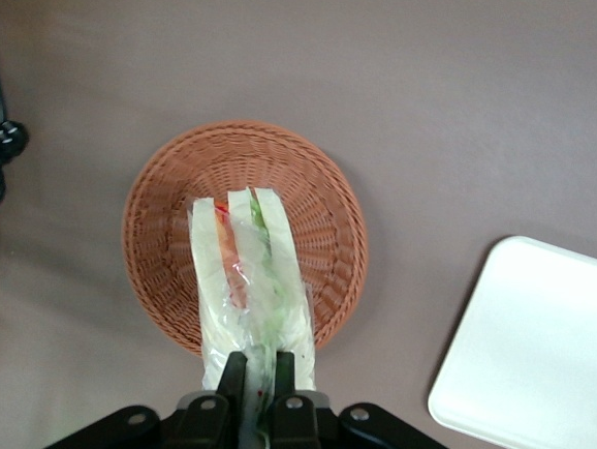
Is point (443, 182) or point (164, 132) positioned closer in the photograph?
point (443, 182)

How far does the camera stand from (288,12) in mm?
468

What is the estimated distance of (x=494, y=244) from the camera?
474 mm

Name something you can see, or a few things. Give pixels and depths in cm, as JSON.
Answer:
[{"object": "basket", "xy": [171, 218], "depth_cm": 51.6}, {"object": "sandwich", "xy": [252, 286], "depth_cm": 18.1}]

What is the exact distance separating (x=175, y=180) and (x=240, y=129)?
0.112 m

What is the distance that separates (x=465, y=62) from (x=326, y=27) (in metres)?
0.161

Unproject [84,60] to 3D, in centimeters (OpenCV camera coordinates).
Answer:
(-27.0, -20.6, 51.5)

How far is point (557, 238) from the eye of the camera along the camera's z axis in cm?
46.2

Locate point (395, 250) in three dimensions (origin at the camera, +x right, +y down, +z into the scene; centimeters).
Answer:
(12.0, 3.3, 49.3)

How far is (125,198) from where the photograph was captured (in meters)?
0.537

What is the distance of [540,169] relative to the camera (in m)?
0.453

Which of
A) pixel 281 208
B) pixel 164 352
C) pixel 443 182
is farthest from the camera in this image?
pixel 164 352

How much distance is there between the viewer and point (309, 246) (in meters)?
0.495

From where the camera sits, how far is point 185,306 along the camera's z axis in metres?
0.521

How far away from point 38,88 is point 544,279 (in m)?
0.679

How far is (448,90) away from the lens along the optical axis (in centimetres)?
45.5

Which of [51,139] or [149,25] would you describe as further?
[51,139]

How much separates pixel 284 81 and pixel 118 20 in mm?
219
